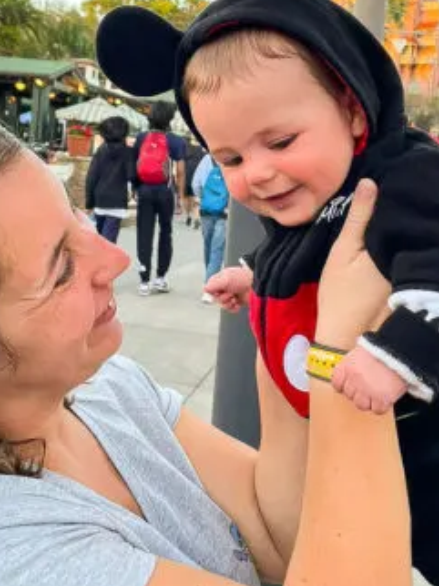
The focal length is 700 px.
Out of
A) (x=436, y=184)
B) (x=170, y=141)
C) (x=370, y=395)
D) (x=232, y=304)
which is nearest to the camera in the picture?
(x=370, y=395)

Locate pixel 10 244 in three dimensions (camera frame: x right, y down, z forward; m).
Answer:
(-0.31, -0.07, 1.07)

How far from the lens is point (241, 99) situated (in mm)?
1340

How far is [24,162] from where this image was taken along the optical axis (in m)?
1.14

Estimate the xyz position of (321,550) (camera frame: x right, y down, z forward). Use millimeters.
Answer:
(135, 335, 976)

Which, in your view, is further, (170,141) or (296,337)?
(170,141)

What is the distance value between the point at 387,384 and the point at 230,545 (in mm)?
553

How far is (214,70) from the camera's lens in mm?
1381

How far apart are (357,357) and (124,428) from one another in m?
0.55

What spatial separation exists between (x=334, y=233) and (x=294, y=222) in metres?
0.10

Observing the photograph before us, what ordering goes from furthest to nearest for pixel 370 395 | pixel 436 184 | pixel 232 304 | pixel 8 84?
pixel 8 84 > pixel 232 304 > pixel 436 184 > pixel 370 395

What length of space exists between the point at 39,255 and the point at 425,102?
6814 cm

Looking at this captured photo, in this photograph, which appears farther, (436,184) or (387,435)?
(436,184)

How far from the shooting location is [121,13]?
4.99 feet

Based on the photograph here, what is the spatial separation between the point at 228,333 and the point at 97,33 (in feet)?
3.80

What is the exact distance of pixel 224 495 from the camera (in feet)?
5.03

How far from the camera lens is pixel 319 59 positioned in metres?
1.34

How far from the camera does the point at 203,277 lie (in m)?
9.25

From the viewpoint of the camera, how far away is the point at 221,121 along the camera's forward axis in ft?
4.53

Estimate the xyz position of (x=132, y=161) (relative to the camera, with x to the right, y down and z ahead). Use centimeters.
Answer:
(-102, -153, 807)

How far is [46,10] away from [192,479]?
7541cm

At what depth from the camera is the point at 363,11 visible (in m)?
5.57
